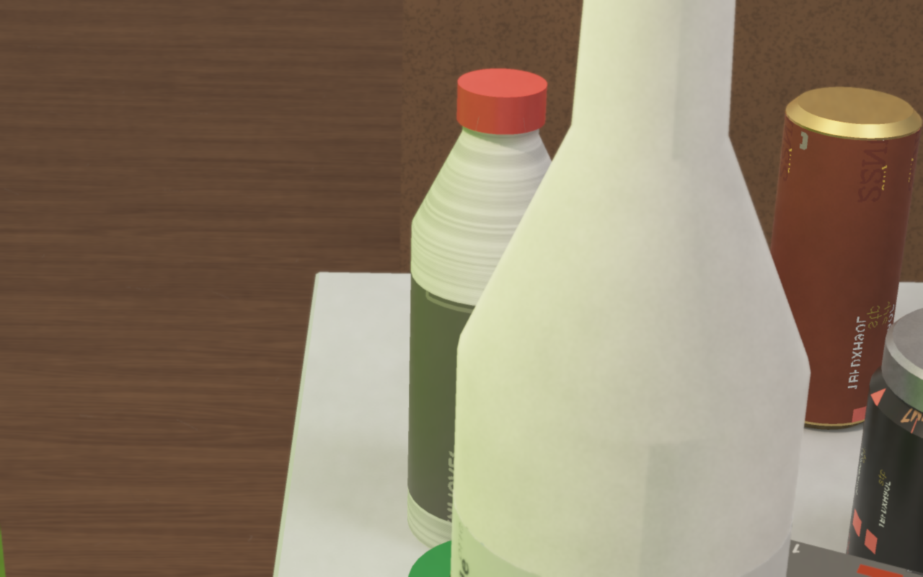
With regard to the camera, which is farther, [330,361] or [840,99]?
[330,361]

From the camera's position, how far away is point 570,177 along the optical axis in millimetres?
357

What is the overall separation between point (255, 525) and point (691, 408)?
1607 millimetres

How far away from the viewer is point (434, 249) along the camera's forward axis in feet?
1.964

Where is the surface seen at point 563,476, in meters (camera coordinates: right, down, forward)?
(0.021, 0.038, 0.358)

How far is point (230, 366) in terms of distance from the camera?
2.253 m

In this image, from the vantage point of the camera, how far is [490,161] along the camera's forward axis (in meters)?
0.591

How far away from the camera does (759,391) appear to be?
358 mm

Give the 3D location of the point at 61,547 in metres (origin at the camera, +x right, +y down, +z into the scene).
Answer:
(-0.421, 0.273, 1.870)

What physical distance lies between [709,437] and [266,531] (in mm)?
1594

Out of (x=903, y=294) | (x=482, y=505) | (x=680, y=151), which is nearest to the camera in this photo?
(x=680, y=151)

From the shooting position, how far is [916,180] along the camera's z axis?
2.219 m

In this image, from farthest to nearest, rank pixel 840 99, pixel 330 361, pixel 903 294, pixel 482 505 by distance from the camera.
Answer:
1. pixel 903 294
2. pixel 330 361
3. pixel 840 99
4. pixel 482 505

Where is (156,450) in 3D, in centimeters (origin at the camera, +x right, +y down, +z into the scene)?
(-35.3, 18.8, 205.7)

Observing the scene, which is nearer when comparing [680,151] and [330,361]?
[680,151]

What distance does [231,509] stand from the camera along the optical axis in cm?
194.6

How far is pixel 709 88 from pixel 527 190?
0.248 meters

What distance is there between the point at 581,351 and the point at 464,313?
0.250 meters

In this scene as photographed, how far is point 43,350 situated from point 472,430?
1.978 meters

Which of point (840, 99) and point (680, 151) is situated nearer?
point (680, 151)

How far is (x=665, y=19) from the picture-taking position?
0.338 meters

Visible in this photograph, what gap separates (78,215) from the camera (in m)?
2.684

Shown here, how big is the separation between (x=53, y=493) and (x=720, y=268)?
1.706m
